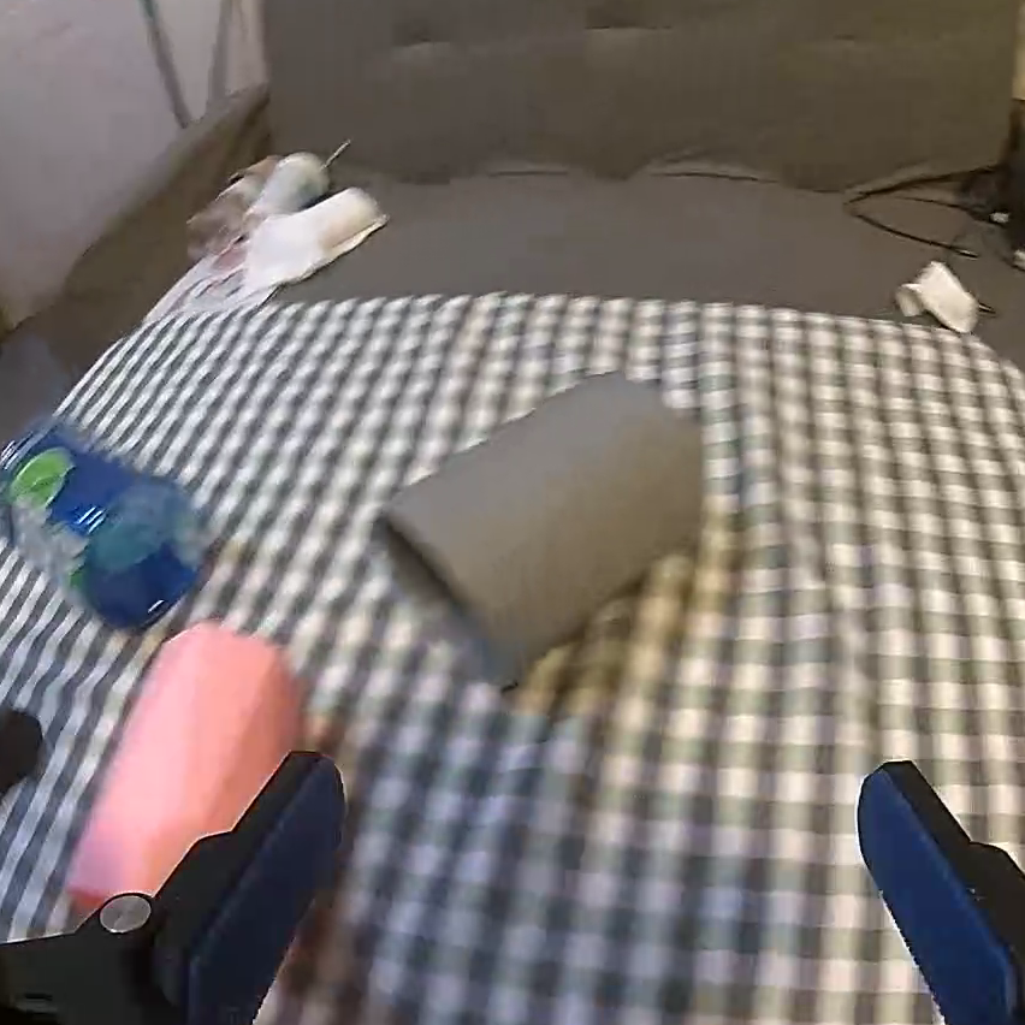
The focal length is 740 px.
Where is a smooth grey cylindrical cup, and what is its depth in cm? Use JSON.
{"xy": [554, 516], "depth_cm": 22.3}
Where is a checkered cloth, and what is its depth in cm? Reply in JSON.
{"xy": [600, 940], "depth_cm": 19.9}
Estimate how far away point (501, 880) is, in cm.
21.0
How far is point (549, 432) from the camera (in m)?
0.239
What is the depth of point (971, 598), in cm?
26.9
